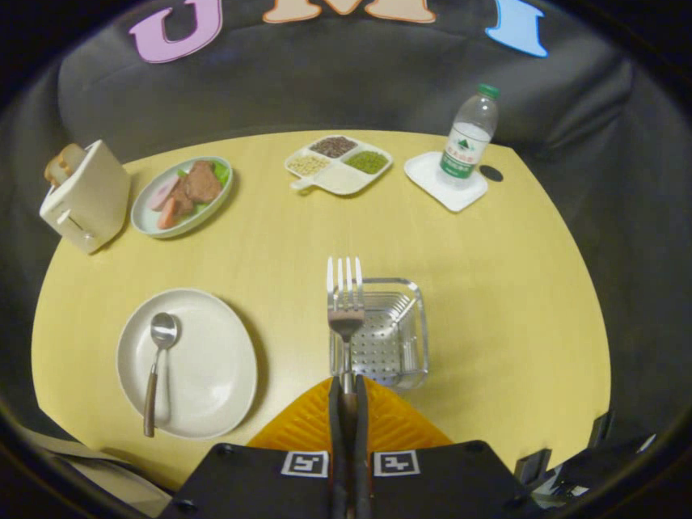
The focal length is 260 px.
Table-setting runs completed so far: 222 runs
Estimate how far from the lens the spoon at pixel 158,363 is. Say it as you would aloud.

Twenty-six centimetres

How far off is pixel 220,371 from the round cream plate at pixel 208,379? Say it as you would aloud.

Two centimetres

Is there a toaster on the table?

Yes, there is.

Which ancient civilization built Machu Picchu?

Machu Picchu was built by the Inca.

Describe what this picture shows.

A gripper holds a fork over a yellow table set with a toaster, a dish of food, a divided tray, a bottle, a clear basket and a plate with a spoon on it.

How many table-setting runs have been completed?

222 runs

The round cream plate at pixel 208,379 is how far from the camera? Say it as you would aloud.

Twenty-six centimetres

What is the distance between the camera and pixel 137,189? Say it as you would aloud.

Forty-six centimetres

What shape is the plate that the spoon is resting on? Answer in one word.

Round

